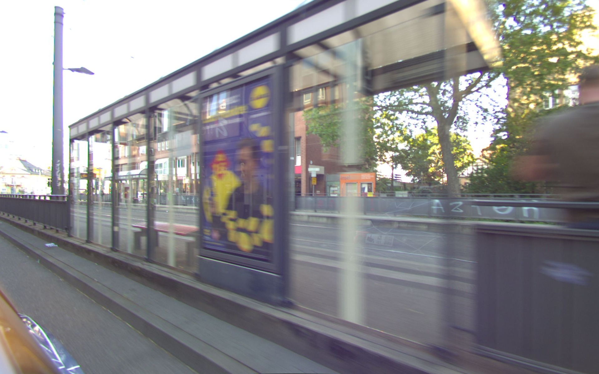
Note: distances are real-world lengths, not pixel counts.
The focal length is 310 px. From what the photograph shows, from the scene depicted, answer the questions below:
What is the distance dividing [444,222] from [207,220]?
10341mm

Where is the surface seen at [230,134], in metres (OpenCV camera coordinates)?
(-0.67, -0.52, 3.24)

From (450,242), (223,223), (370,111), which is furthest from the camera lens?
(223,223)

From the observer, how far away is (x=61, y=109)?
888 centimetres

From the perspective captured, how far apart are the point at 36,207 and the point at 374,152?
11.1 m

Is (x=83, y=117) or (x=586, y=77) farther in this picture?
(x=83, y=117)

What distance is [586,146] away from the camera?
4.84 feet

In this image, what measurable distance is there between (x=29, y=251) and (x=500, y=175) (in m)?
23.4

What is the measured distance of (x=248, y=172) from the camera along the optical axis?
10.1 ft

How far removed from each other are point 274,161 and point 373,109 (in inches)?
38.1

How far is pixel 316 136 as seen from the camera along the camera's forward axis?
100 inches

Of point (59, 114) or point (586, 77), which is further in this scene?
point (59, 114)

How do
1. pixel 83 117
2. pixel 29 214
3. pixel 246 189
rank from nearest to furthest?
pixel 246 189 → pixel 83 117 → pixel 29 214

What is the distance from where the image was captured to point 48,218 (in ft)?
27.9

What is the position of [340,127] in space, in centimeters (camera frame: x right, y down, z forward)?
(35, -44, 237)

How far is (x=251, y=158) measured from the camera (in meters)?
3.04

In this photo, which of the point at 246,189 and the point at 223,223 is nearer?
the point at 246,189

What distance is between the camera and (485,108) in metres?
20.8

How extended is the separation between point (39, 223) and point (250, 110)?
9.49 meters

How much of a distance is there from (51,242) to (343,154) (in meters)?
8.35

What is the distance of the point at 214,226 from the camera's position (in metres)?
12.0

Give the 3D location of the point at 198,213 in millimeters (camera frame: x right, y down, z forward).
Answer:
(-5887, 1644, 19009)

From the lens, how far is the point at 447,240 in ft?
28.0
